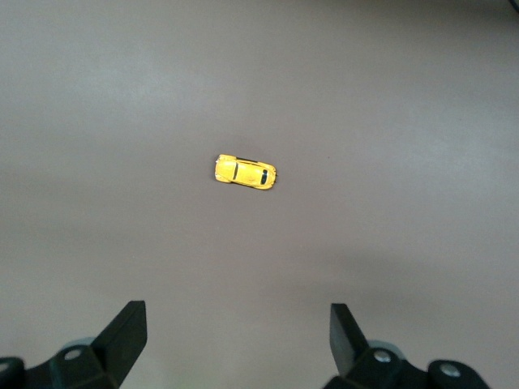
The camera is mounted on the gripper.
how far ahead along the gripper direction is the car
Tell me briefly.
0.380 m.
